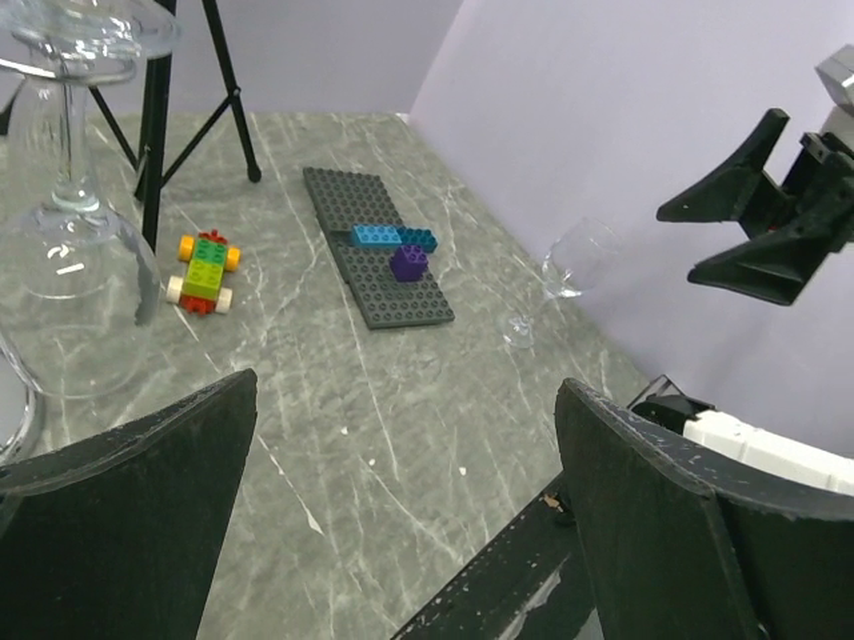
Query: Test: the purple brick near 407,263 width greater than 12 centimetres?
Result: no
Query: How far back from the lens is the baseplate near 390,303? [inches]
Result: 26.0 inches
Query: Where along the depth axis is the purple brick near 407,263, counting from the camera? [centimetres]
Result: 67.0 centimetres
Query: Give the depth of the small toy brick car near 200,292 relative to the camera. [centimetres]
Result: 52.1 centimetres
